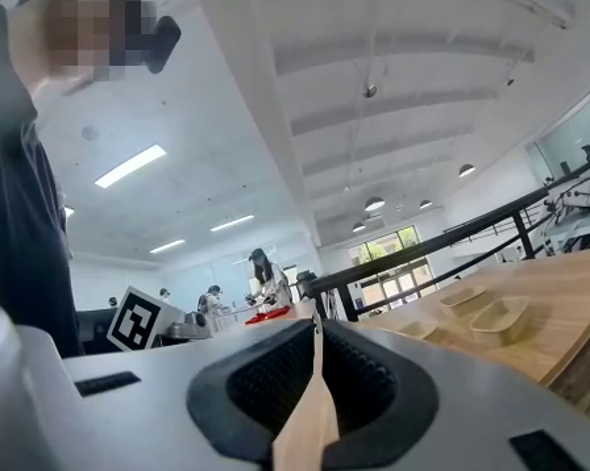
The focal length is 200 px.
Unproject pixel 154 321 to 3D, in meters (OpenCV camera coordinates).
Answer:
(-0.135, 0.083, 0.167)

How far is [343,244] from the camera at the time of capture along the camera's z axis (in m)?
7.37

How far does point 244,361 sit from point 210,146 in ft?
13.01

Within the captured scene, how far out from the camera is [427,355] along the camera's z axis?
2.38 inches

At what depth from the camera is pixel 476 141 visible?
162.08 inches

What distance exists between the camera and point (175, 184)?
13.009 feet

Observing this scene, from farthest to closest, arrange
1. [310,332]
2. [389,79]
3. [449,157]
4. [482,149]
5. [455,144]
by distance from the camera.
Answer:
[449,157] > [455,144] > [482,149] > [389,79] > [310,332]

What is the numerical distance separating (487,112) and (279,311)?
679.9 cm

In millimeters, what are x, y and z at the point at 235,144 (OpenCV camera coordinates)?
(-1148, -1688, 3466)

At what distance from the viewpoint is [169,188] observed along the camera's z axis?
13.125 ft

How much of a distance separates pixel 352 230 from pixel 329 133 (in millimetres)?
4498

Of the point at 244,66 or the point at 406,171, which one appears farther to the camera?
the point at 406,171

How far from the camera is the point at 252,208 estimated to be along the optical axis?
5728 millimetres

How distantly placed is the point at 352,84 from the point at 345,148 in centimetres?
166.7

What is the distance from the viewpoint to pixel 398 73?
253.6 cm

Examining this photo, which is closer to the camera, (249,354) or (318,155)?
(249,354)

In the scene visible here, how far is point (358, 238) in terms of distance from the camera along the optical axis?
7288 mm

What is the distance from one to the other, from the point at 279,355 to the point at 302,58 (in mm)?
3118

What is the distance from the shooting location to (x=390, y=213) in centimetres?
714.8

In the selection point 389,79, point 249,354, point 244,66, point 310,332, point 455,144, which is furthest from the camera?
point 455,144

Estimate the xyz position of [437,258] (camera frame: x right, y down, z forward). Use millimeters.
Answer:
(5331, 948, 6365)

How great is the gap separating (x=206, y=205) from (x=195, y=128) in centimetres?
255.5

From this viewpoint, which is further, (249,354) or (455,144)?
(455,144)
